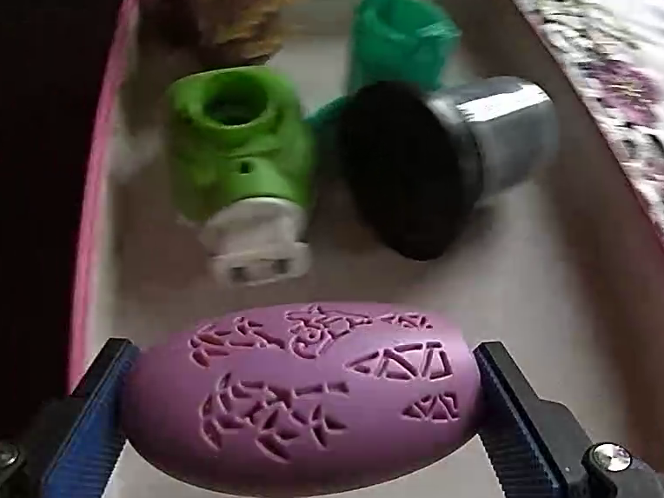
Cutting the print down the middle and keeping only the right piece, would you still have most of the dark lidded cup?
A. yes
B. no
A.

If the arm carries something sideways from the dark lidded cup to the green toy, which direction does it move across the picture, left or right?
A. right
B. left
B.

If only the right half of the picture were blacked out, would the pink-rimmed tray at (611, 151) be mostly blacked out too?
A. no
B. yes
B.

